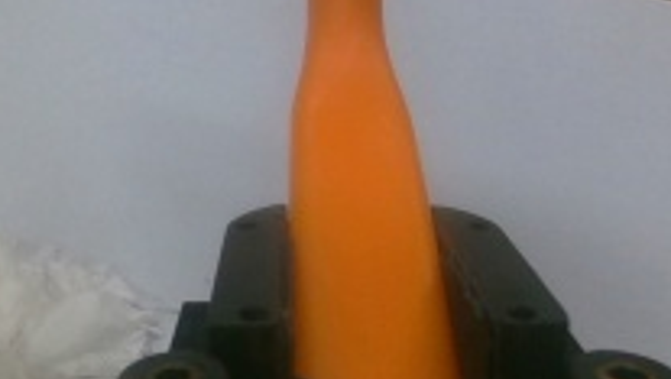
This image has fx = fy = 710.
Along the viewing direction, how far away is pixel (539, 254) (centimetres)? around 20.9 centimetres
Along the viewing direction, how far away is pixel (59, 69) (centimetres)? around 25.7 centimetres
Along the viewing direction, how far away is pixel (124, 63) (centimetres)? around 26.0 centimetres
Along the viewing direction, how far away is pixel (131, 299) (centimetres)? around 19.3 centimetres
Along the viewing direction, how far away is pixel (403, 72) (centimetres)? around 26.0 centimetres
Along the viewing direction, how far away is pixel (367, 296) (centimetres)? around 9.3 centimetres
